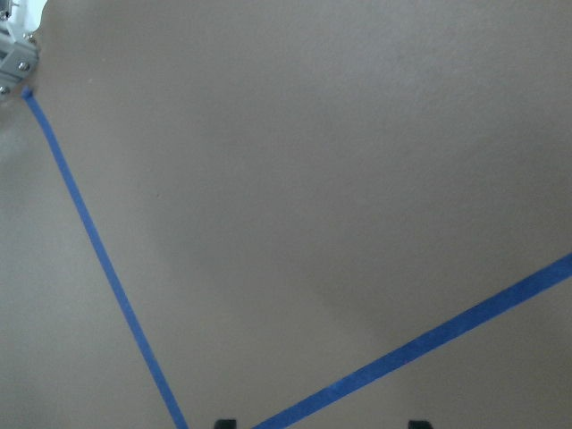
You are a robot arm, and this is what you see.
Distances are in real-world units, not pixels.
1. Now find how far point (323, 302) is from point (320, 228). Tell me briefly.
Approximately 1.9 inches.
2. What's the camera's distance to point (526, 291)? Tell me briefly.
8.9 inches, roughly.
3. Please compare point (448, 410) and point (4, 315) and say which is nearer to the camera. Tell me briefly.
That's point (448, 410).
4. Depth-wise, point (253, 256) or point (464, 197): which comes first? Tell me briefly.
Point (464, 197), I think.
5. What's the camera depth reading for point (320, 228)? Tell me briefly.
I'd say 10.8 inches.
